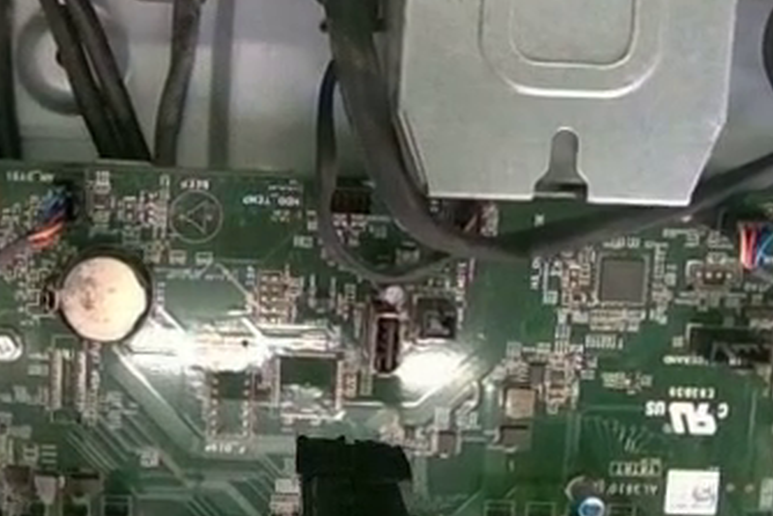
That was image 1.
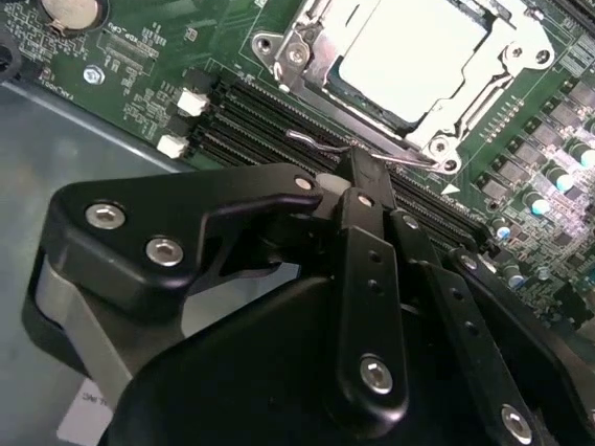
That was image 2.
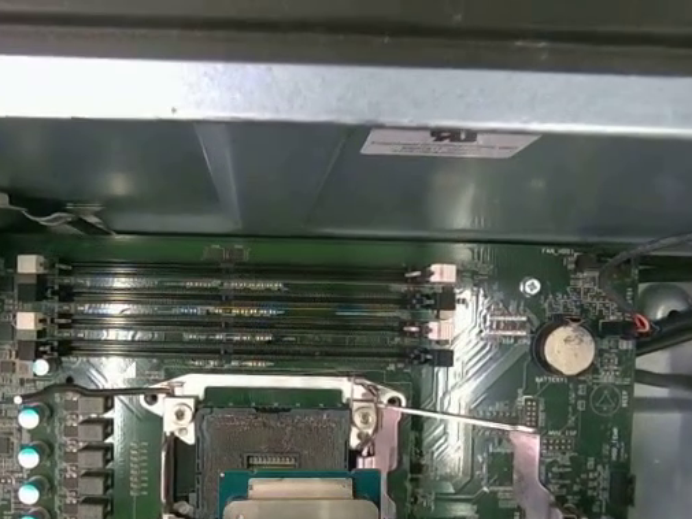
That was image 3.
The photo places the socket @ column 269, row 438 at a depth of 8 inches.
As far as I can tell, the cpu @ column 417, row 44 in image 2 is 6 inches from the camera.
